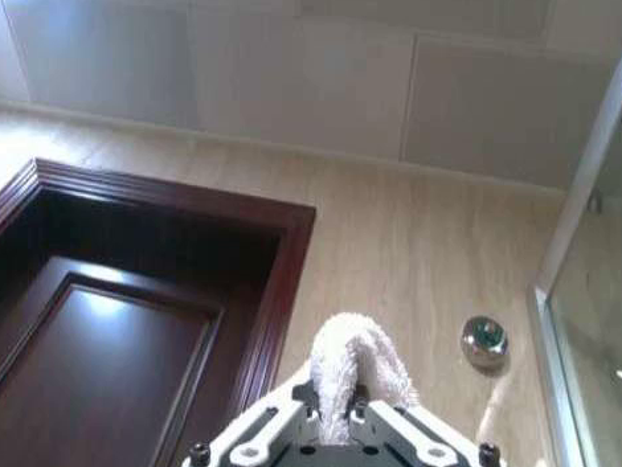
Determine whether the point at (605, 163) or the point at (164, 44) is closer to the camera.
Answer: point at (605, 163)
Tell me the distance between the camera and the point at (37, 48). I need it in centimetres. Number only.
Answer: 133.7
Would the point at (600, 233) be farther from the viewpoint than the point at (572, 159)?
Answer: nope
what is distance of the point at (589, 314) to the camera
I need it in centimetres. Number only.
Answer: 80.3
